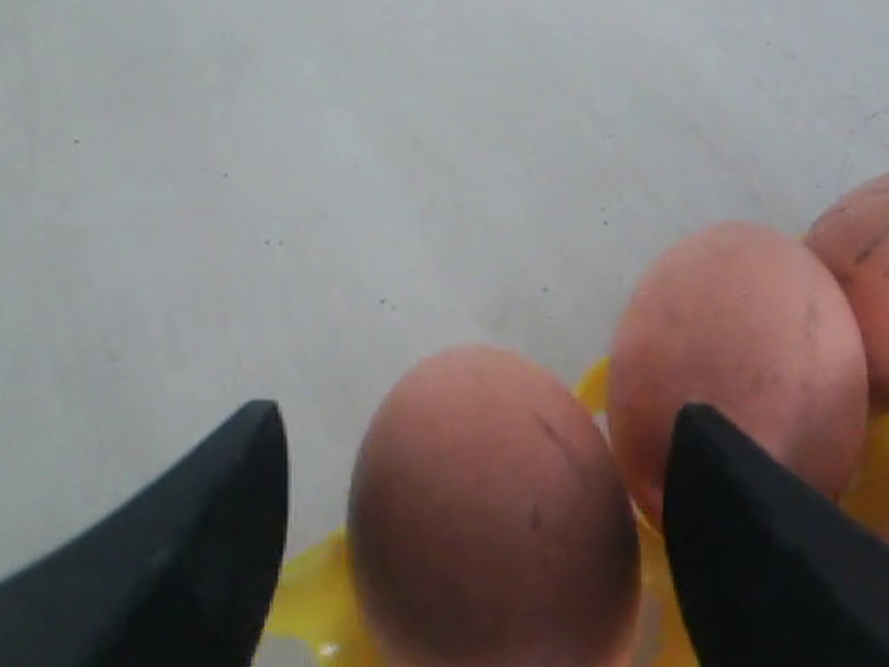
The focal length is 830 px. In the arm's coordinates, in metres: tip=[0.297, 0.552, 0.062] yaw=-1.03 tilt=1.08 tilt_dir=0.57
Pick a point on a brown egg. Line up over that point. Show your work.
Brown egg: pixel (496, 557)
Spot straight below the gripper: (482, 460)
Gap right in the image ≈ 0.002 m
Gap up in the image ≈ -0.018 m
Image right, in the arm's axes = (cos(yaw), sin(yaw)) = (cos(-1.03), sin(-1.03)) = (0.515, -0.857)
Image up, in the arm's axes = (-sin(yaw), cos(yaw)) = (0.857, 0.515)
Move = gap right × image right + gap up × image up = 0.002 × (0.515, -0.857) + (-0.018) × (0.857, 0.515) = (-0.014, -0.011) m
New position = tip + move = (0.297, 0.552) + (-0.014, -0.011) = (0.283, 0.541) m
Length of the move = √((-0.014)² + (-0.011)²) = 0.018 m
Lined up already (within 0.02 m)? 0.018 < 0.02, so yes
